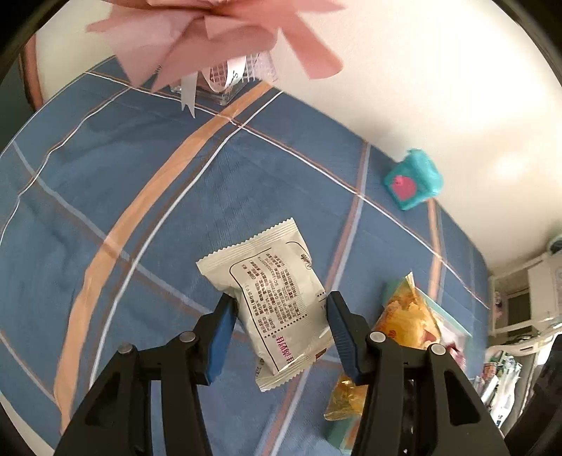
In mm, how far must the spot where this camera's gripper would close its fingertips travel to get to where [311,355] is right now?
43

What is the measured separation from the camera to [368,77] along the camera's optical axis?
26.5cm

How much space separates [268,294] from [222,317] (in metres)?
0.025

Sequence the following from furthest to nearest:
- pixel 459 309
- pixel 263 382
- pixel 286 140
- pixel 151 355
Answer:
pixel 459 309 > pixel 286 140 > pixel 263 382 > pixel 151 355

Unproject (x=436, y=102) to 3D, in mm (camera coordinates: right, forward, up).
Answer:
(274, 243, 244)

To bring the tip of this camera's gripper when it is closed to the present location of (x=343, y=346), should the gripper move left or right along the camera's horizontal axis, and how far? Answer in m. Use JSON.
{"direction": "right", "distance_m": 0.026}

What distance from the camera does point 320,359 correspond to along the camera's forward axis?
0.196 metres

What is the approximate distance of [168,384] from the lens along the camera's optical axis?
49mm

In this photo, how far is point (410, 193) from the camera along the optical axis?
0.976ft

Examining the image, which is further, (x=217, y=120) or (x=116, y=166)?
(x=217, y=120)

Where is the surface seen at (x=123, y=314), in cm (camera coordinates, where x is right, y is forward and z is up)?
(-13.7, 14.3, -6.4)

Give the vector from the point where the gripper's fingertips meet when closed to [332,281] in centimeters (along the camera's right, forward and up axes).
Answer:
(5.9, 10.1, -1.0)

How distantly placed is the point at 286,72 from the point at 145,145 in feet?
0.908

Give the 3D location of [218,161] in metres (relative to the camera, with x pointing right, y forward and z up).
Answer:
(-0.071, 0.230, 0.092)

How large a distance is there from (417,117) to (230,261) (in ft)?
1.324

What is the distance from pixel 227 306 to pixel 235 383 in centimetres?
11.8

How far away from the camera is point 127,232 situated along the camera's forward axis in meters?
0.168

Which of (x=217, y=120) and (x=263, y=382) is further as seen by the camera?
(x=217, y=120)

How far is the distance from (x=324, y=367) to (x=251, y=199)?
196 millimetres

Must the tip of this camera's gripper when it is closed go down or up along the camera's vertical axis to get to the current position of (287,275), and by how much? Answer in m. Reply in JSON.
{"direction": "up", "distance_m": 0.018}

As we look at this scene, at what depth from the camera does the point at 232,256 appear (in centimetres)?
10.4

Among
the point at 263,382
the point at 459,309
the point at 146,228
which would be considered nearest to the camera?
the point at 263,382

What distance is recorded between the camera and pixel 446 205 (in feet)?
1.307

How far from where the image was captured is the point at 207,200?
21.1 cm

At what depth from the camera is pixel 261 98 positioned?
0.307m

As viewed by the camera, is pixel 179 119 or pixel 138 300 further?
pixel 179 119

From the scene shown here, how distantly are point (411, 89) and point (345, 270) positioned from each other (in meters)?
0.330
